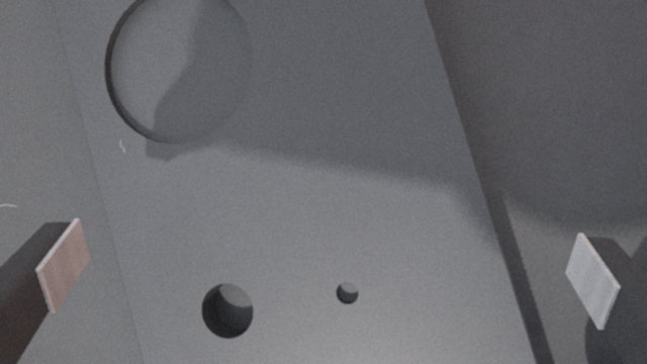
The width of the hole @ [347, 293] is 6 millimeters.
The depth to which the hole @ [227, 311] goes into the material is 10 millimeters.
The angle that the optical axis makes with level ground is 78 deg.
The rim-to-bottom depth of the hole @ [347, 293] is 3 millimeters.
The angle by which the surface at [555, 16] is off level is 0 deg.
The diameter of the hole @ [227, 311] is 15 millimeters.
